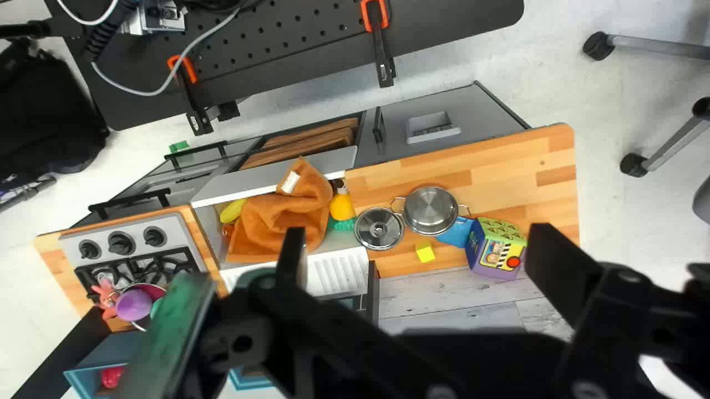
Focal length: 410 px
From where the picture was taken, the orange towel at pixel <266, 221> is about 0.81 meters away.
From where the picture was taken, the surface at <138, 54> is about 0.55 meters away.
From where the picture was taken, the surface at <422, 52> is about 1.21 meters away.
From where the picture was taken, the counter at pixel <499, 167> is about 0.72 meters away.
